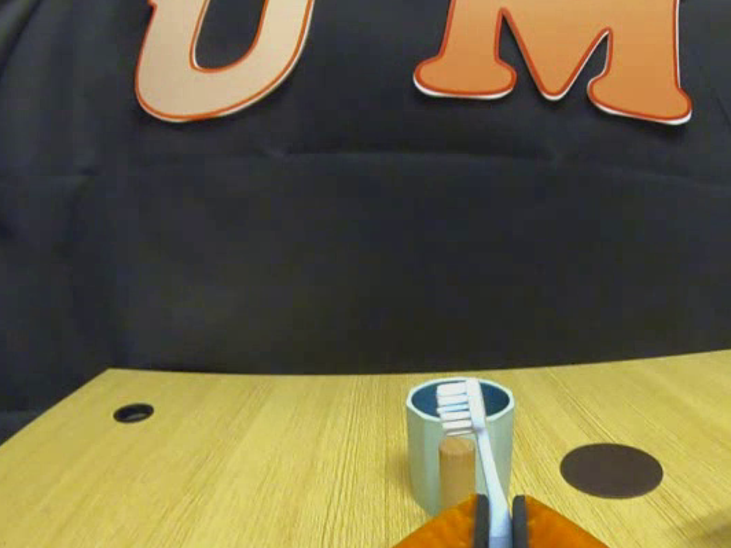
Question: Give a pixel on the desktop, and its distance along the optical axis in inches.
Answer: (230,517), 11.6 inches

